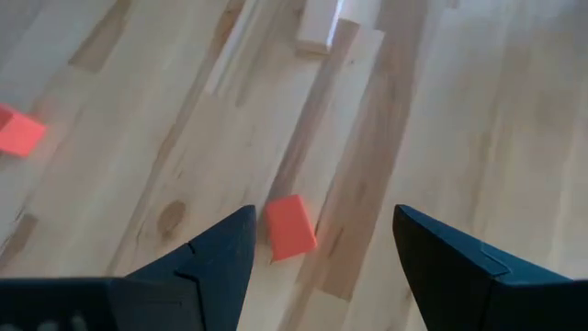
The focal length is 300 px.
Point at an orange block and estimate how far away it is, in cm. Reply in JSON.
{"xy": [292, 238], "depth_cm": 21.2}
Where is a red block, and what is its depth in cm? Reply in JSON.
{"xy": [21, 130], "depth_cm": 22.9}
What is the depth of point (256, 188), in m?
0.239
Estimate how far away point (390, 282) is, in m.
0.225
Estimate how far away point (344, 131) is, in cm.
25.0
